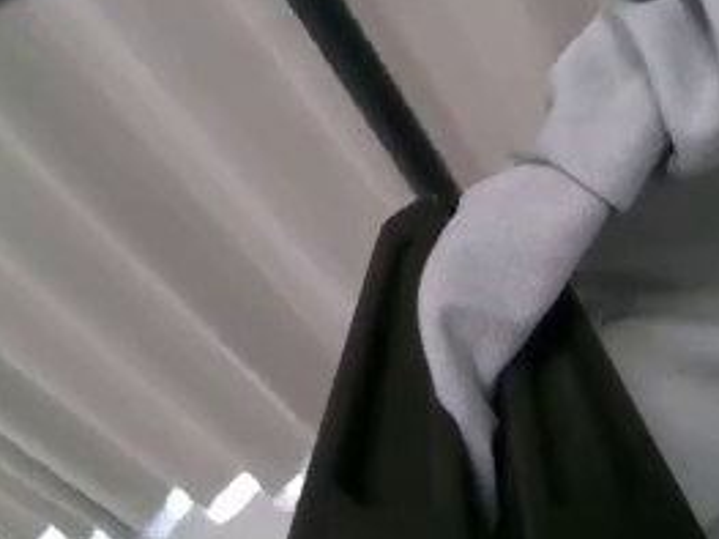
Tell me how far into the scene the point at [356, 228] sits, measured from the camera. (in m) about 1.281 meters
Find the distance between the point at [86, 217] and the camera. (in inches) about 51.0 inches
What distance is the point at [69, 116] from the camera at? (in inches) about 46.8 inches
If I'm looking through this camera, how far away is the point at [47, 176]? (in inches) about 49.1 inches
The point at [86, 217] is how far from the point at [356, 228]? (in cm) about 39.4 centimeters
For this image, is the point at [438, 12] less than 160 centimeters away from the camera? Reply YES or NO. YES
